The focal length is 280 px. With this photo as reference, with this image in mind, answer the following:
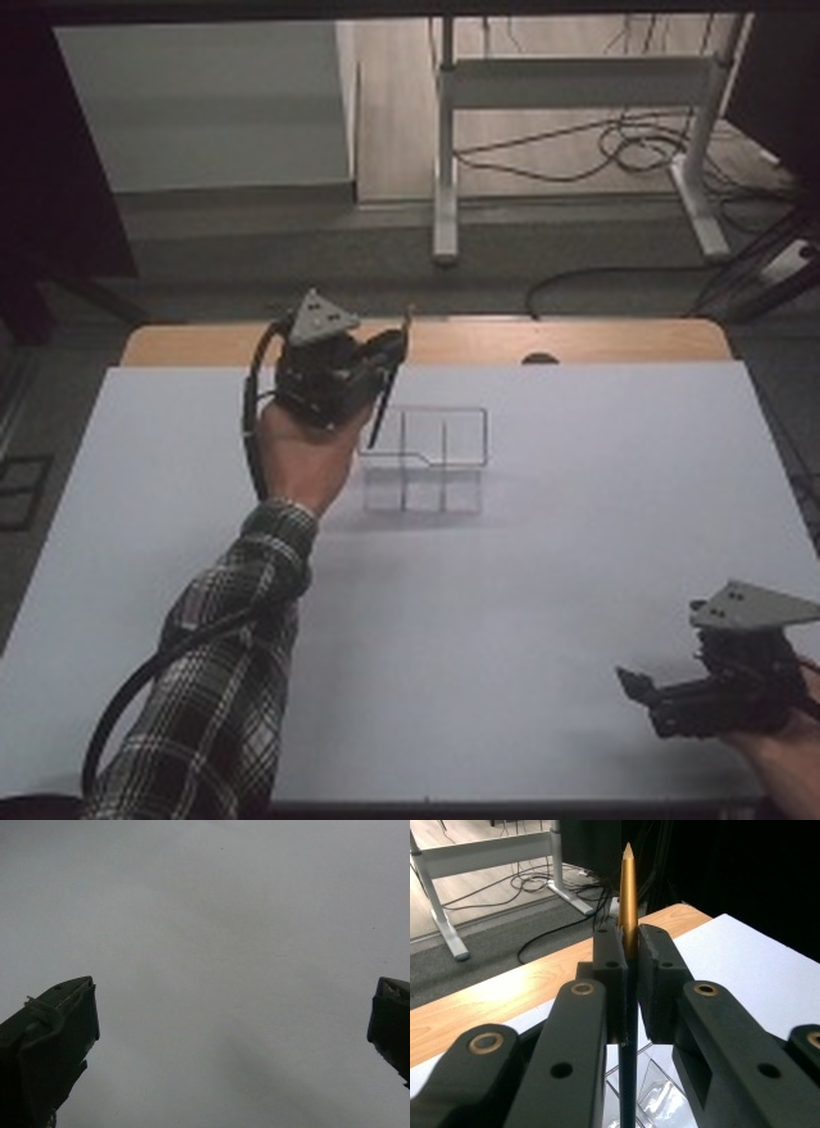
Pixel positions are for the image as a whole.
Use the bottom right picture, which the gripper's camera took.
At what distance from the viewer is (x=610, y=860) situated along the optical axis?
1.745 meters

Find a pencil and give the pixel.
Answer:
(626, 891)

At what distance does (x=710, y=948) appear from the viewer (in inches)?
17.35

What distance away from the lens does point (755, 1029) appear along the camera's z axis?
0.214 feet

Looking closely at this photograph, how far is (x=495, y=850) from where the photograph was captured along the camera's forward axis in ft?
4.647

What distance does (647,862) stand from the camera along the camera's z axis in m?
1.516

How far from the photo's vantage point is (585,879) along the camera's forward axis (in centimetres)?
203.5

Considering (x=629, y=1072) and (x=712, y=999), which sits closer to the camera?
(x=712, y=999)

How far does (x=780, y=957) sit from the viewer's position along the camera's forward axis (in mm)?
436

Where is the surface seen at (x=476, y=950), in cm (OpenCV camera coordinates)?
(-70.3, -12.0, 139.6)

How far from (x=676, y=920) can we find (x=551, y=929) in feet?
3.795

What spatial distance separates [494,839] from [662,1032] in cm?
159.1

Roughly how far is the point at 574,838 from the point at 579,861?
0.478 feet

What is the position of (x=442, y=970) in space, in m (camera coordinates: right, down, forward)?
(-0.797, -0.015, 1.272)

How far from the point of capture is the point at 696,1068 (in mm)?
78

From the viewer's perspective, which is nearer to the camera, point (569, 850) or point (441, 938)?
point (441, 938)

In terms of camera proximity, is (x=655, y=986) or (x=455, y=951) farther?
(x=455, y=951)

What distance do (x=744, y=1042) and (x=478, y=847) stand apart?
63.55 inches
